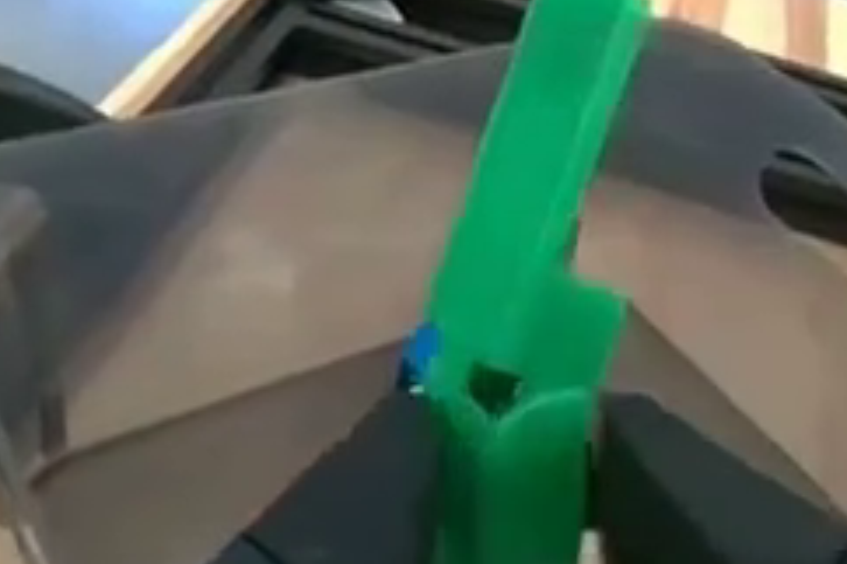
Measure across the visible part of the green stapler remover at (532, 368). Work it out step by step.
Physical size ≈ 1.7 cm
Edges: (430, 355), (607, 378)
Size in the image = √((607 - 430)² + (378 - 355)²) = 178 px
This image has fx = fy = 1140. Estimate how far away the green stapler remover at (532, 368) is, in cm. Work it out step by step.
Distance = focal length · physical size / size in the image = 1140 · 1.7 / 178 = 10.9 cm
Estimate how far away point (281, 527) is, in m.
0.076
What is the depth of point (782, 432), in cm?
28.3
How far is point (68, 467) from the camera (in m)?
0.245
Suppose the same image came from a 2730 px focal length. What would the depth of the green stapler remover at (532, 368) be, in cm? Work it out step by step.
Distance = focal length · physical size / size in the image = 2730 · 1.7 / 178 = 26.1 cm
